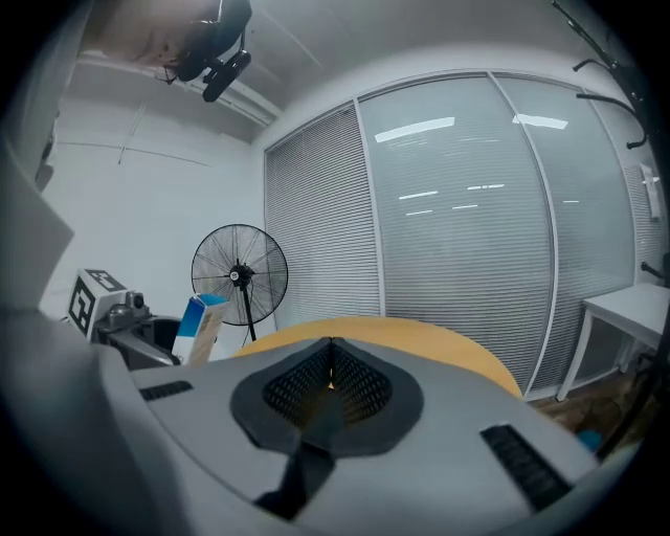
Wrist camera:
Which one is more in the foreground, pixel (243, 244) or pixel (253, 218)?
Pixel (243, 244)
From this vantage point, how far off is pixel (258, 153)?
1.48 m
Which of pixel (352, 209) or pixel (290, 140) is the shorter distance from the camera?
Pixel (352, 209)
